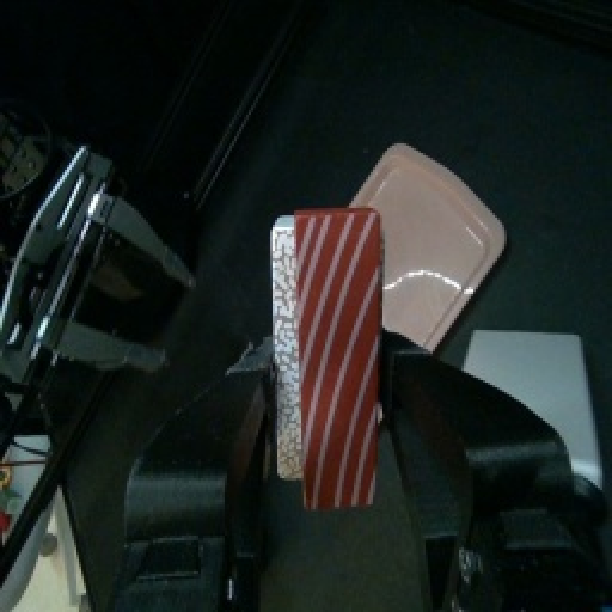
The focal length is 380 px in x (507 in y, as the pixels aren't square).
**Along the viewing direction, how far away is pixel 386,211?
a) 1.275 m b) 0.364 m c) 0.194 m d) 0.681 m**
b)

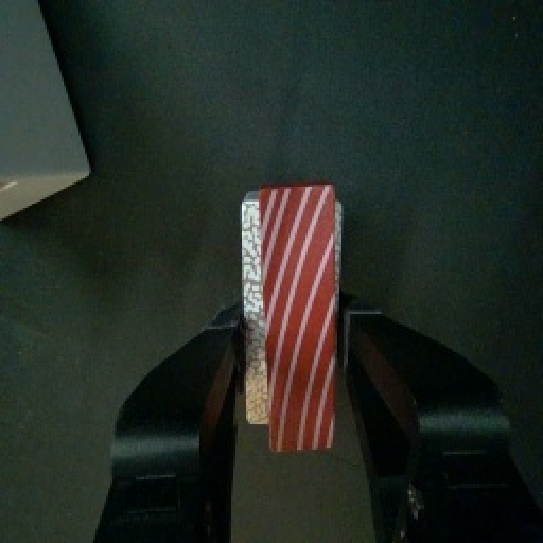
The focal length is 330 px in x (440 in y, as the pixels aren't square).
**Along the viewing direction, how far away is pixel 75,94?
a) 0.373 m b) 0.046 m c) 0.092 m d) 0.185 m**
d)

